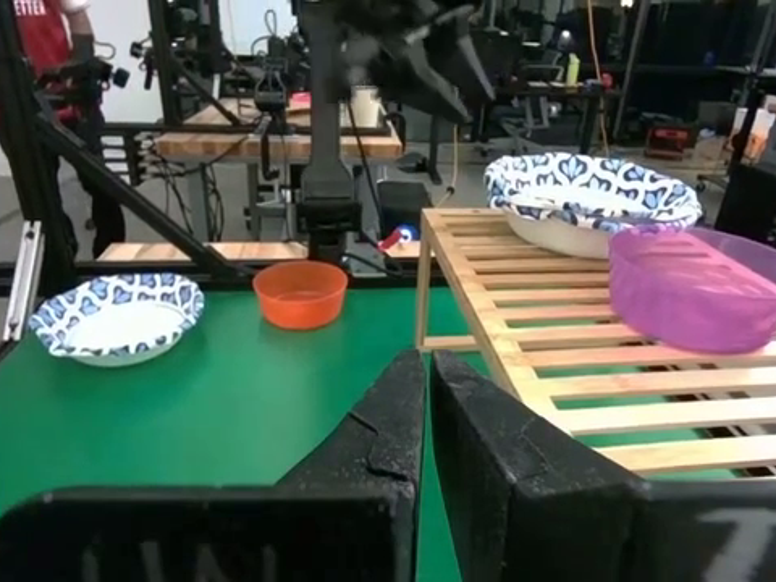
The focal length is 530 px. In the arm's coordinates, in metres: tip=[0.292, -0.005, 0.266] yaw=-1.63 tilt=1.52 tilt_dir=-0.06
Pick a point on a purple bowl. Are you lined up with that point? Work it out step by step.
Purple bowl: at (686, 301)
Going straight down, the gripper lands: below the image
Error right in the image ~ 0.166 m
Error up in the image ~ 0.187 m
Image right, in the arm's axes = (cos(yaw), sin(yaw)) = (cos(-1.63), sin(-1.63)) = (-0.059, -0.998)
Image up, in the arm's axes = (-sin(yaw), cos(yaw)) = (0.998, -0.059)
Move = error right * image right + error up * image up = 0.166 * (-0.059, -0.998) + 0.187 * (0.998, -0.059) = (0.177, -0.177) m
Target = tip + move = (0.292, -0.005) + (0.177, -0.177) = (0.469, -0.182) m
Distance to move = sqrt(0.177**2 + (-0.177)**2) = 0.250 m
Lined up (within 0.02 m)? 0.250 >= 0.02, so no
